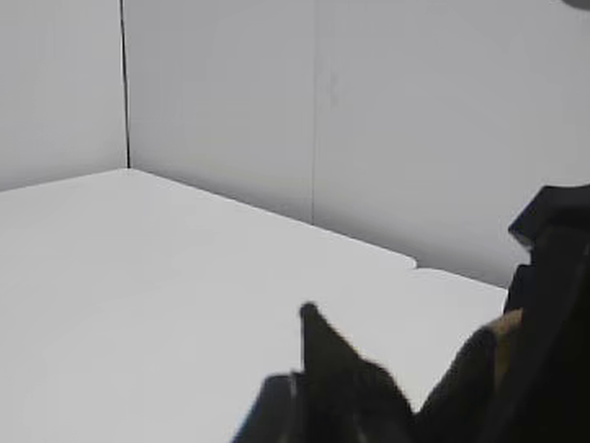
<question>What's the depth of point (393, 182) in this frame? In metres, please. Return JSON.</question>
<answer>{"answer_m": 0.780}</answer>
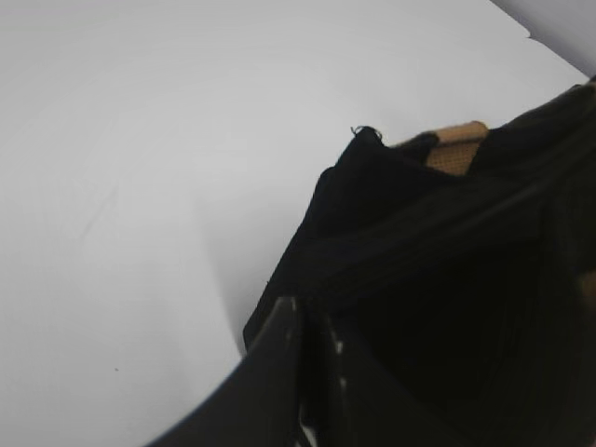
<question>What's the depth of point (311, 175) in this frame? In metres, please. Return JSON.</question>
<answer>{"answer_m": 0.357}</answer>
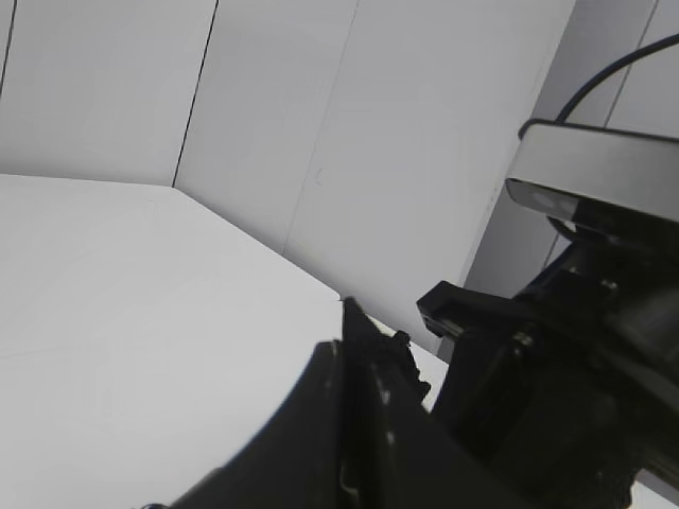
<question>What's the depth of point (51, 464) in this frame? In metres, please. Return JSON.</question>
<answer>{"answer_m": 0.339}</answer>
